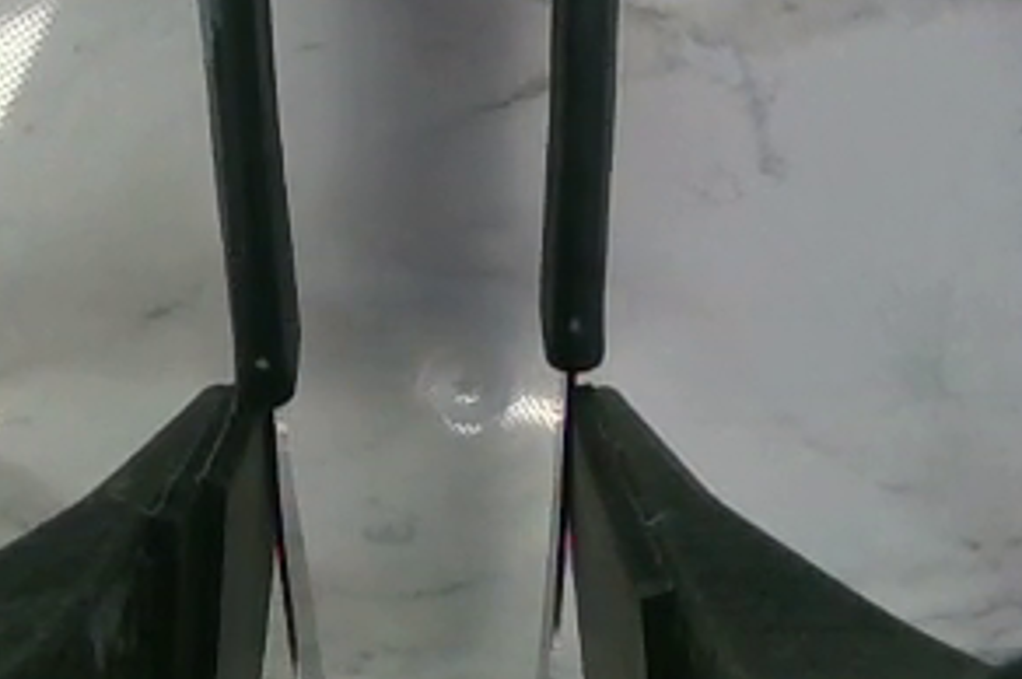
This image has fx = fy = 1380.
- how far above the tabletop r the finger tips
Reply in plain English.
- The drop is 2.6 cm.
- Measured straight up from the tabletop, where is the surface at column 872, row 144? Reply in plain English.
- Its height is 0.0 cm.
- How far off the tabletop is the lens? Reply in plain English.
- The camera is at 16.2 cm.
